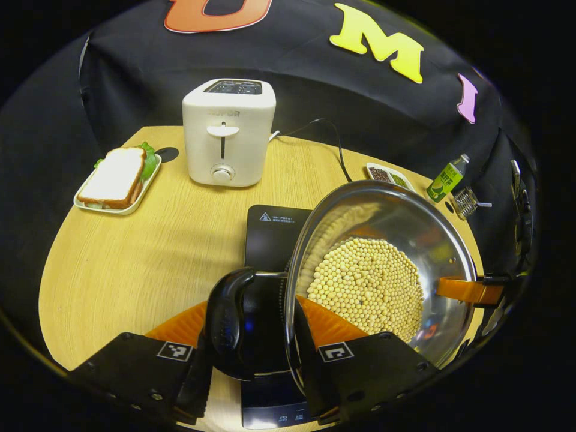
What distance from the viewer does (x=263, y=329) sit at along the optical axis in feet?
0.446

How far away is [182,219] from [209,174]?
0.086 meters

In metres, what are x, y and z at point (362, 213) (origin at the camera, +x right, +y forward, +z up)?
(0.084, 0.205, 0.004)

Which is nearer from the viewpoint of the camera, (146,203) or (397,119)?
(146,203)

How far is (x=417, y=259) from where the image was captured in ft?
0.737

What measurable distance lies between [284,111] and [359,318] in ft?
1.727

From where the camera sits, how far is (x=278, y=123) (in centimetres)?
47.5

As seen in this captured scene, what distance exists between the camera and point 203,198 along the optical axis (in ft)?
0.888

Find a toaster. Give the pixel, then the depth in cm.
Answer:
[228,132], 20.6 cm

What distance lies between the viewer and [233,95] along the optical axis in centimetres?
18.6

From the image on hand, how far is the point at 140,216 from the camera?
0.218 metres

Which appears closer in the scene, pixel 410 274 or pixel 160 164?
pixel 410 274

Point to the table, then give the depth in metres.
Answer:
[131,263], 0.175 metres

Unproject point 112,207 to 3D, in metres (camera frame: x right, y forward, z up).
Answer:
(-0.248, 0.190, 0.016)

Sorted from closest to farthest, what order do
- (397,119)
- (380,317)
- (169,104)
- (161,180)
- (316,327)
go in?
(316,327)
(380,317)
(161,180)
(169,104)
(397,119)

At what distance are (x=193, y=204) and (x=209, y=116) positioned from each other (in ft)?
0.478

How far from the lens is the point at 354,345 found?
2.57 inches

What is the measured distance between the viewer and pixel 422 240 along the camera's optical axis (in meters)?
0.221

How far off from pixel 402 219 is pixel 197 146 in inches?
11.44

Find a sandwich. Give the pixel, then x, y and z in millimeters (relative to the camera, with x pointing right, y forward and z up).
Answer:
[114,178], at (-254, 194, 67)
